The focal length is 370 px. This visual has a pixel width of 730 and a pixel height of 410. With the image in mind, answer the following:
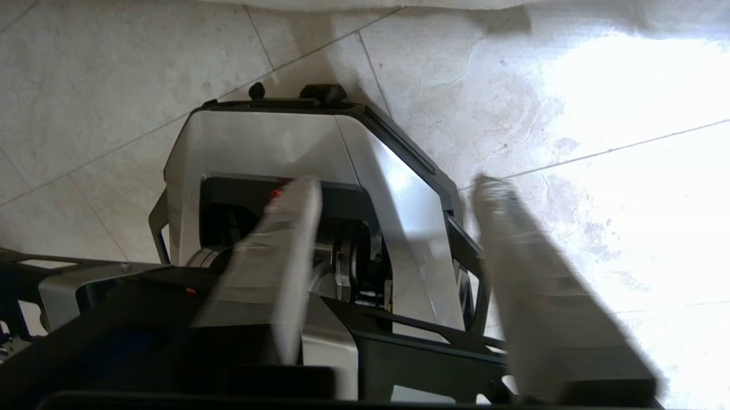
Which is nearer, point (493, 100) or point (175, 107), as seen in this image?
point (493, 100)

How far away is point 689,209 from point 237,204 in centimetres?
72.5

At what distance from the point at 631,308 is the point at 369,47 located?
2.245 ft

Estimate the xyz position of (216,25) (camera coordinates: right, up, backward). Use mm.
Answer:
(-283, 342, -683)

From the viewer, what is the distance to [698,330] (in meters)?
0.668

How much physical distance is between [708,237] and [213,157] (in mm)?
803

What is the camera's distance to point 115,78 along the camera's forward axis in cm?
79.0

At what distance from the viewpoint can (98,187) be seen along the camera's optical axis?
3.156 ft

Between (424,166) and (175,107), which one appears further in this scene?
(175,107)

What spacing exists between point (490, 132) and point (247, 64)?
0.471 meters

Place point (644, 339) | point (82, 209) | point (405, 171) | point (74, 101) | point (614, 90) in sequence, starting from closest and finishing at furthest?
point (405, 171) < point (614, 90) < point (644, 339) < point (74, 101) < point (82, 209)

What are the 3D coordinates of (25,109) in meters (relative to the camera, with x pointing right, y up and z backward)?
(-0.862, 0.247, -0.913)

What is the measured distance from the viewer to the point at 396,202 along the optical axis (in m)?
0.469

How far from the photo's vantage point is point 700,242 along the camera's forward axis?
60.7cm

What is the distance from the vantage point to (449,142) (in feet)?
2.131

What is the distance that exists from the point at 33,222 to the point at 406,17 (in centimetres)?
126.8

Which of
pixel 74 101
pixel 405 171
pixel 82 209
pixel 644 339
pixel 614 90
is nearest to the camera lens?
pixel 405 171

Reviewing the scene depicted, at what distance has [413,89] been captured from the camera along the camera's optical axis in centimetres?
62.9

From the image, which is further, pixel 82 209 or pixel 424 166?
pixel 82 209

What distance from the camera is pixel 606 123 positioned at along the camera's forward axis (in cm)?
57.0

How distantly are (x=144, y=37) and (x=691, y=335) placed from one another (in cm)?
121.2

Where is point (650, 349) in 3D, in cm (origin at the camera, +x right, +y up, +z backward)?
(55.8, -28.1, -70.9)

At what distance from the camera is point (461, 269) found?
1.676ft
